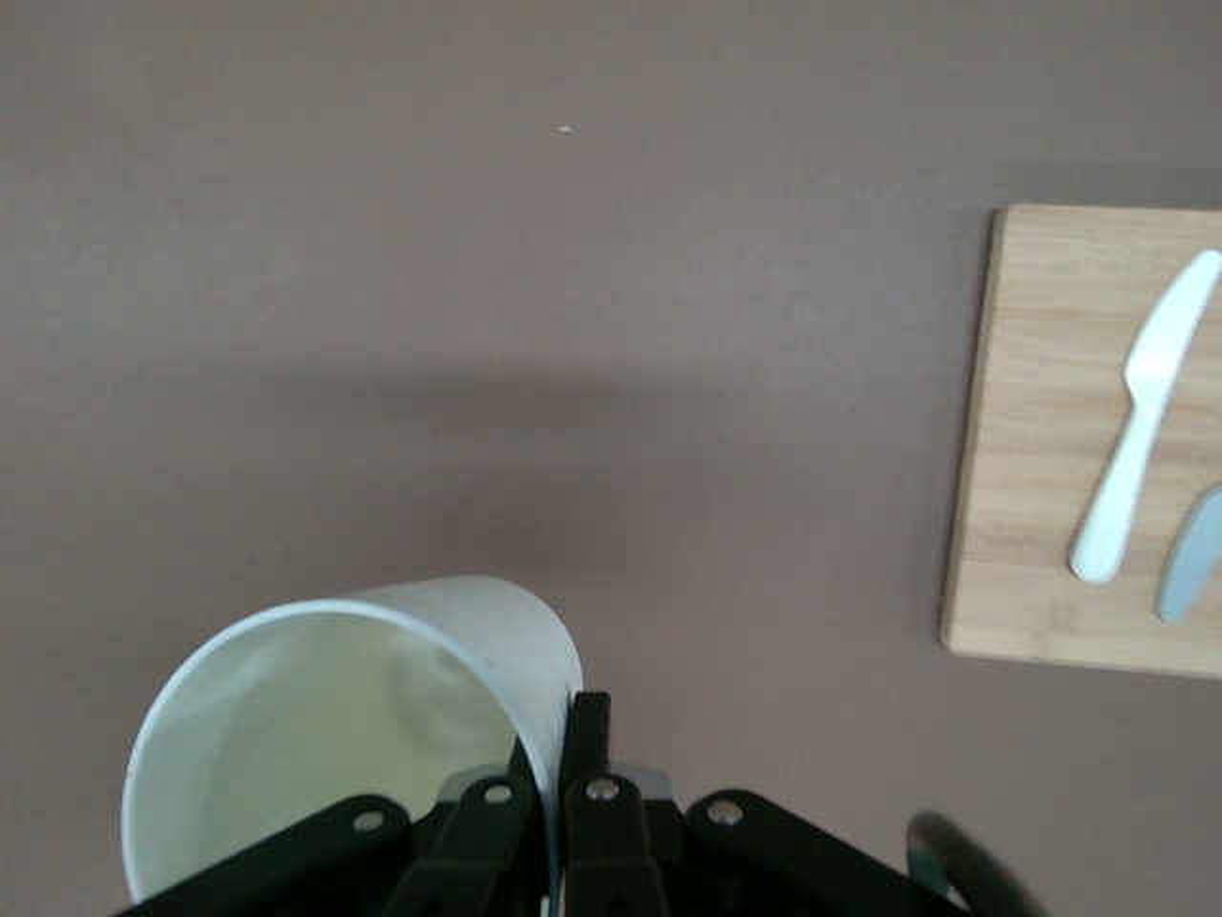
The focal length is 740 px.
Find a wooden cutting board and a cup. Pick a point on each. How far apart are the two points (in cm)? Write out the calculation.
Wooden cutting board: at (1079, 276), depth: about 36.6 cm
Cup: at (319, 702), depth: about 16.8 cm
Offset across the image: about 33.4 cm
Depth offset = 36.6 - 16.8 = 19.8 cm
Straight-line distance = sqrt(offset across the image^2 + depth offset^2) = sqrt(33.4^2 + 19.8^2) = 38.8 cm
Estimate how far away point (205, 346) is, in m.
0.43
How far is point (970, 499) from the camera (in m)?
0.39
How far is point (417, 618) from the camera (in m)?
0.13
